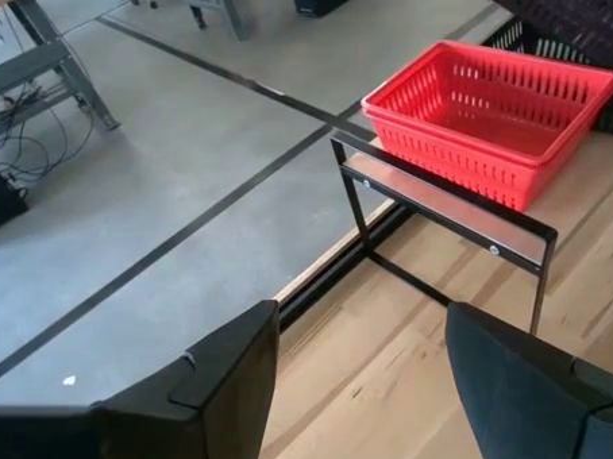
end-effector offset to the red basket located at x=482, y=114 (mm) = right 138, up 32, forward 352
